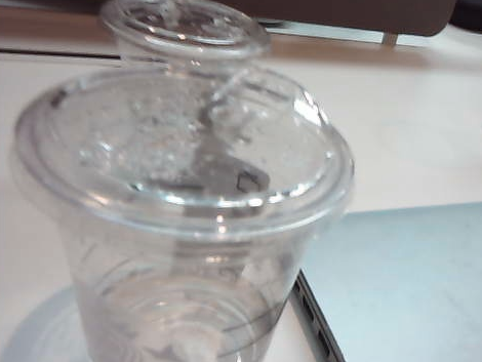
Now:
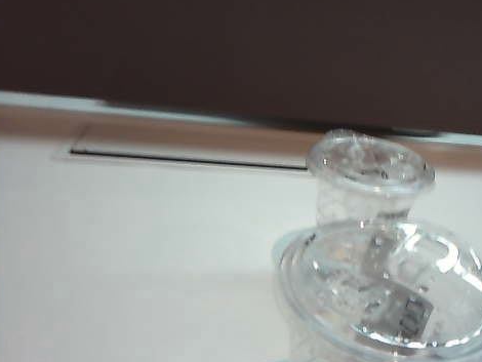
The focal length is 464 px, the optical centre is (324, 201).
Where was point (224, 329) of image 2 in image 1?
[8, 250]
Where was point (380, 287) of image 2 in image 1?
[185, 140]
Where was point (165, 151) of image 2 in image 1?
out of view
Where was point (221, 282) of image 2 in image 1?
[3, 194]
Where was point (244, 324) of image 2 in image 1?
[39, 241]
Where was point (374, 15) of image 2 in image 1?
out of view
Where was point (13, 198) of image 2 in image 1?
out of view
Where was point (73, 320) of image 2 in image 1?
out of view
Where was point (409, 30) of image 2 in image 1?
out of view
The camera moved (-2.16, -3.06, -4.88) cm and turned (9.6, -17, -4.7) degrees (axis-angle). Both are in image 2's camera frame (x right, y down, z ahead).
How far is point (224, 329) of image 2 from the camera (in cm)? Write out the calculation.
Same point in image 1: (8, 250)
Lens distortion: small
Corrected for the turn = (8, 250) rotated by (-9.6, 17, 4.7) degrees = (169, 300)
Disparity in x = 169 - 224 = -55 px
Pixels from centre = 169 - 324 = -155 px
Depth = (focal length * move right - pixels from centre * move ahead) / disparity = (464 * (-2.16) - (-155) * (-4.88)) / (-55) = (-1002.24 - 756.4) / (-55) = -1758.64 / (-55) = 32.0 cm
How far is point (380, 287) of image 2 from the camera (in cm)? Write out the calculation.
Same point in image 1: (185, 140)
Lens distortion: small
Corrected for the turn = (185, 140) rotated by (-9.6, 17, 4.7) degrees = (329, 214)
Disparity in y = 214 - 287 = -73 px
Pixels from centre = 214 - 201 = 13 px
Depth = (focal length * move down - pixels from centre * move ahead) / disparity = (464 * (-3.06) - 13 * (-4.88)) / (-73) = (-1419.84 - (-63.44)) / (-73) = -1356.4 / (-73) = 18.6 cm
